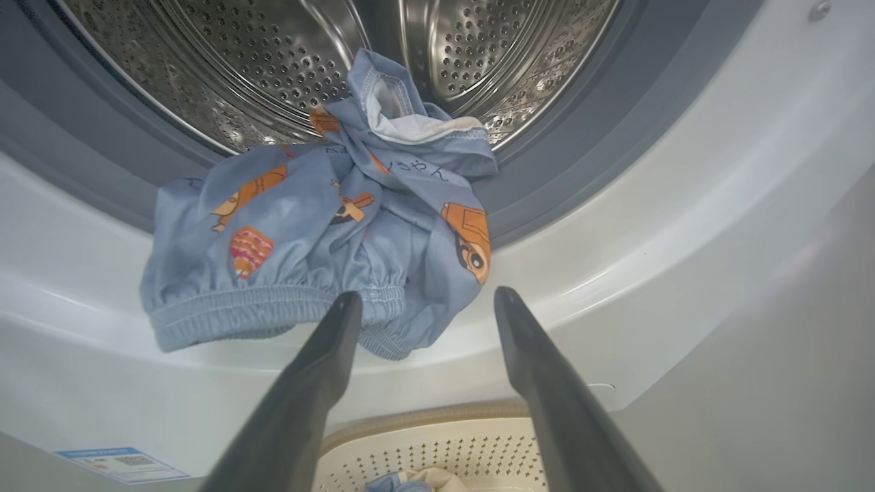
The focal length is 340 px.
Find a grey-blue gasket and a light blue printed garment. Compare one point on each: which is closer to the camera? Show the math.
Grey-blue gasket: at (581, 123), depth ≈ 17.7 cm
Light blue printed garment: at (308, 232), depth ≈ 14.6 cm
Comparison: 14.6 < 17.7
Closer to the camera: light blue printed garment
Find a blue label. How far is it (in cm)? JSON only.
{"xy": [123, 464], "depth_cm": 29.9}
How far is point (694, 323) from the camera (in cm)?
28.6
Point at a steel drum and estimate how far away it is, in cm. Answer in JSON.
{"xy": [273, 55], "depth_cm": 38.8}
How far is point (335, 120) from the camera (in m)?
0.215
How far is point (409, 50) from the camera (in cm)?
42.2
